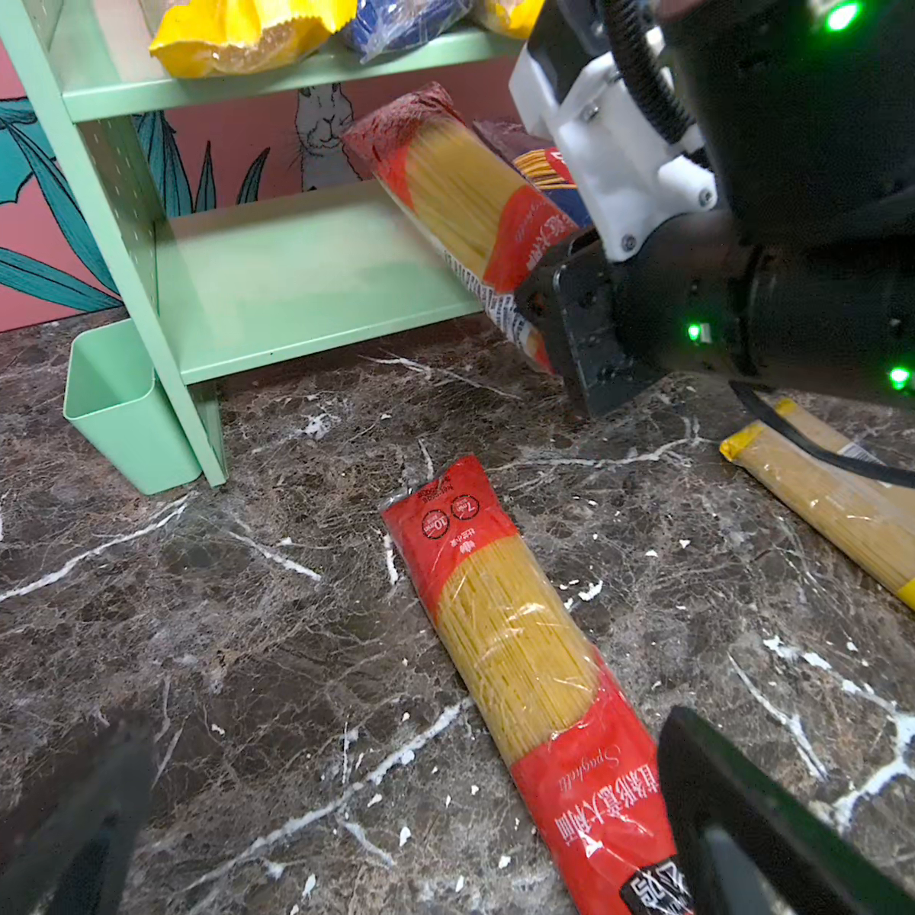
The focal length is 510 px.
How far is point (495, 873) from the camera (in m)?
0.276
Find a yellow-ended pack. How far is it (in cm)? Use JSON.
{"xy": [866, 509], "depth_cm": 37.1}
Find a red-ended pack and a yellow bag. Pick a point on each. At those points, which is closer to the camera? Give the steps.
Red-ended pack: at (576, 745), depth ≈ 27.9 cm
Yellow bag: at (215, 36), depth ≈ 19.7 cm
Depths: 19.7 < 27.9
Closer: yellow bag
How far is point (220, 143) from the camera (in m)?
0.549
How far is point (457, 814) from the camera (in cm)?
29.2
